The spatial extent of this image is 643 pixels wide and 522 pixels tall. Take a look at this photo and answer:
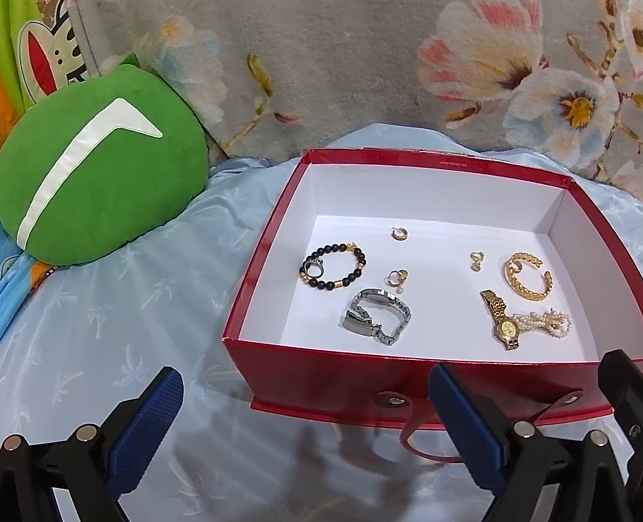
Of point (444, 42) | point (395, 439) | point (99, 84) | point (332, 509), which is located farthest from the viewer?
point (99, 84)

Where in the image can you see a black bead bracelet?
[333, 268]

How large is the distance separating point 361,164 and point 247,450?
293 mm

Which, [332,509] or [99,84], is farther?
[99,84]

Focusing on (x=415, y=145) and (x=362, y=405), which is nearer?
(x=362, y=405)

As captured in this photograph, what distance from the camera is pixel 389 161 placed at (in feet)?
1.036

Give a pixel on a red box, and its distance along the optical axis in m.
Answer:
(406,388), 0.150 m

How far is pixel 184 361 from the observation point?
0.776 feet

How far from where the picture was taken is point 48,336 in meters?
0.251

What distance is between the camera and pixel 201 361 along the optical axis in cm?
23.6

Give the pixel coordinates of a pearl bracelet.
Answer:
[546, 324]

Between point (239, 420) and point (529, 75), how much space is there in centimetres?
52.0

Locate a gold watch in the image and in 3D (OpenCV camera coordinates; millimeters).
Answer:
(501,320), at (163, 51, 240)

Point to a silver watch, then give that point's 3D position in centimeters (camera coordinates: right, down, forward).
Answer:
(378, 323), at (4.9, 5.3, 25.7)

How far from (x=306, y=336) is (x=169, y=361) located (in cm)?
12.4

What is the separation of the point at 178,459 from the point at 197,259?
0.220m

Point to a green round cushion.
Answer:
(98,172)

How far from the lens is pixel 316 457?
6.98 inches

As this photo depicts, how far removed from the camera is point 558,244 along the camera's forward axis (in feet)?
1.000

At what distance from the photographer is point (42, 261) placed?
312 mm

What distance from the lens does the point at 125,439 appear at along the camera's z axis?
5.6 cm

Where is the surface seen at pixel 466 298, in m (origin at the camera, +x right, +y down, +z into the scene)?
(0.140, 0.034, 0.270)

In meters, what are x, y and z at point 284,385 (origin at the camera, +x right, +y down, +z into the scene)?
(-0.022, 0.074, 0.173)
